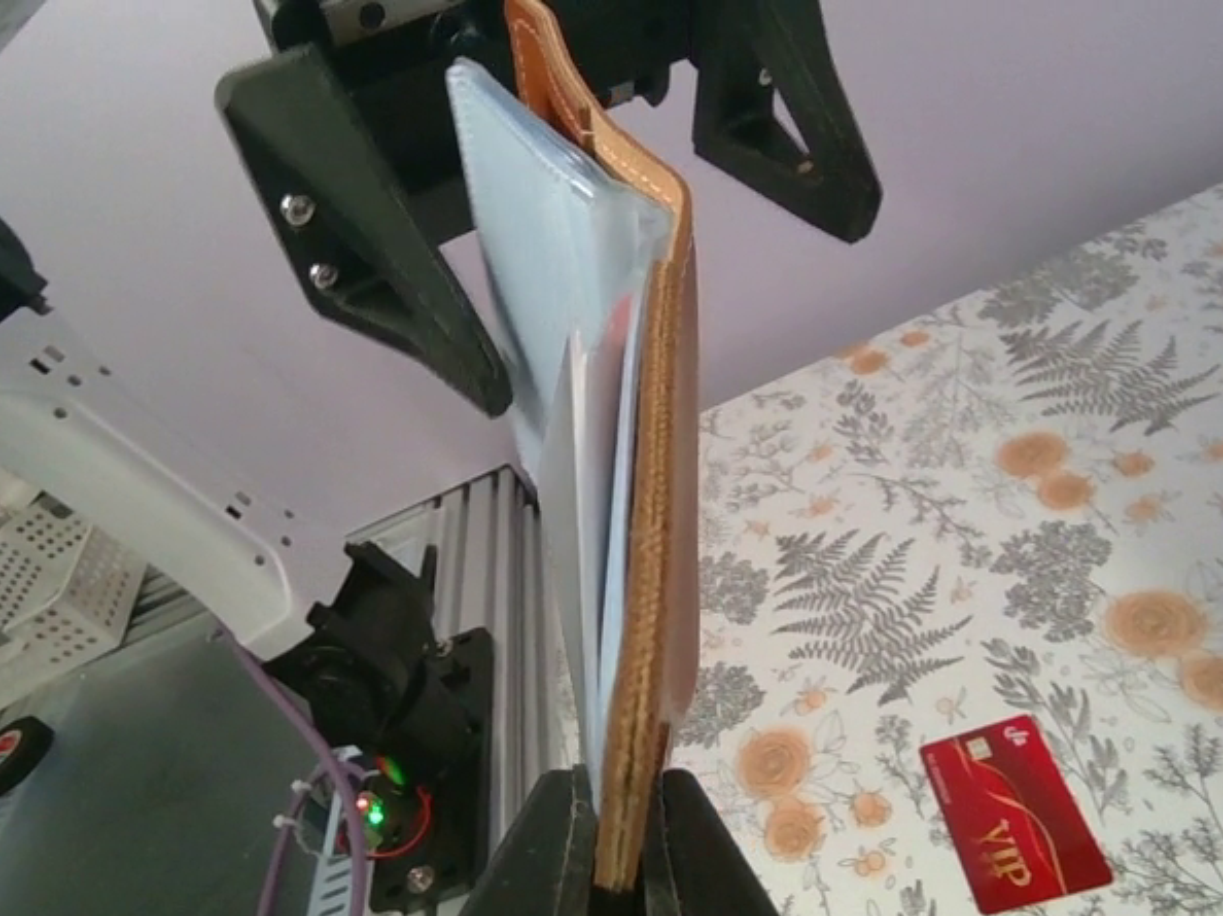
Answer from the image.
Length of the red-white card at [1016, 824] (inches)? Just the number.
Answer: 3.1
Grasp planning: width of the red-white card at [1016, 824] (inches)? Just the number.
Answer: 2.1
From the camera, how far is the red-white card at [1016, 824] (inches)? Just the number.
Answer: 15.0
